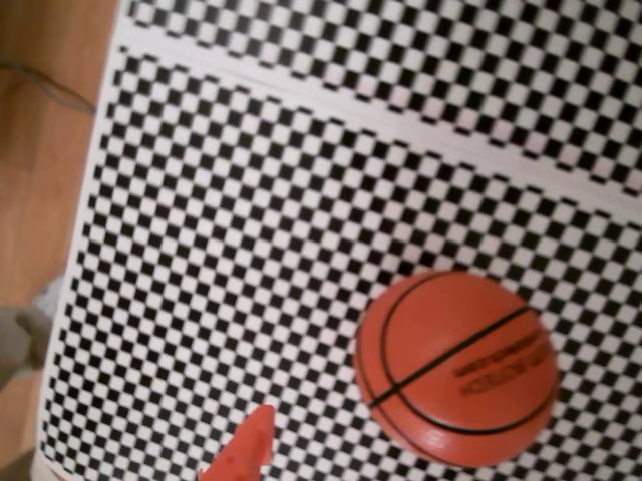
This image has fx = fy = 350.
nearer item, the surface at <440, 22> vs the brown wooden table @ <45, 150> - The surface at <440, 22>
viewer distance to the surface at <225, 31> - 12.8cm
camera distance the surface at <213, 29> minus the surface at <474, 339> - 4.3cm
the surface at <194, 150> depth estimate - 13.7cm
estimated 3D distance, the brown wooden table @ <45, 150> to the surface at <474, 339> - 77.8cm
